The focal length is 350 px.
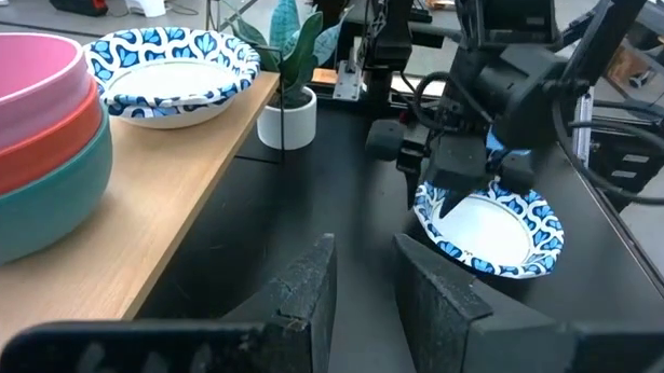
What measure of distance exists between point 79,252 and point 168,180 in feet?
0.274

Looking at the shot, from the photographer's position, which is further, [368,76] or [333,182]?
[368,76]

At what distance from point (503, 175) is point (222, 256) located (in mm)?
335

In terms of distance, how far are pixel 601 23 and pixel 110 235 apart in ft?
2.430

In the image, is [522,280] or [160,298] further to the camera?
[522,280]

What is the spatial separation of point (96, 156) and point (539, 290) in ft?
1.514

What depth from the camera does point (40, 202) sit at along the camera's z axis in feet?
0.609

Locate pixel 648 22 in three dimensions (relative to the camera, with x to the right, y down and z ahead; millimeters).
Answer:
(2469, -1286, 2706)

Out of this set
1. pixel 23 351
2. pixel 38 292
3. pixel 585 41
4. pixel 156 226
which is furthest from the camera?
pixel 585 41

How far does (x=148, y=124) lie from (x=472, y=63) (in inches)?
11.69

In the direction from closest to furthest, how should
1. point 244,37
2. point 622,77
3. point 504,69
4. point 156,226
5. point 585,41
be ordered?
point 156,226, point 504,69, point 244,37, point 585,41, point 622,77

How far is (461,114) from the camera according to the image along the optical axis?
34.2 centimetres

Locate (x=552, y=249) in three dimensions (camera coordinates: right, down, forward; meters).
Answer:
(0.258, 0.074, 0.406)

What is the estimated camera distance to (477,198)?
0.510 metres

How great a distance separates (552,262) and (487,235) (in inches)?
3.44

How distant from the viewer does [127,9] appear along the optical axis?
3.451 meters

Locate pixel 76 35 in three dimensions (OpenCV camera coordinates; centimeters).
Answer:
(-214.8, -127.4, 292.1)

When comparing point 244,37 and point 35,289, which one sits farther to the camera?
point 244,37

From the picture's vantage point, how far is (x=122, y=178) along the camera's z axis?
0.287 meters

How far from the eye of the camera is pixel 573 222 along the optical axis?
1.661 feet

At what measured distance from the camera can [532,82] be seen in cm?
26.1

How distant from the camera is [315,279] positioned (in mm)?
74

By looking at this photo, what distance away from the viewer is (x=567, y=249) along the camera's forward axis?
1.524ft
